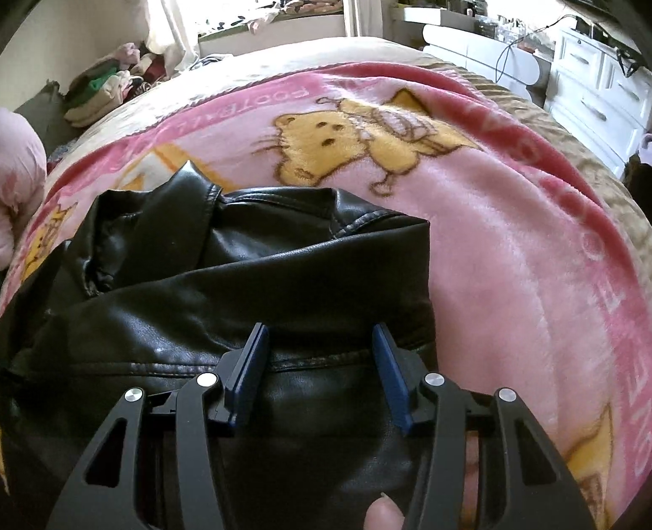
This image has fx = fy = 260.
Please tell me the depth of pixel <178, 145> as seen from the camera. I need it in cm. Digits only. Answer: 30.2
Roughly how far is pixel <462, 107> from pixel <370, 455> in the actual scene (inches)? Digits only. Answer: 12.9
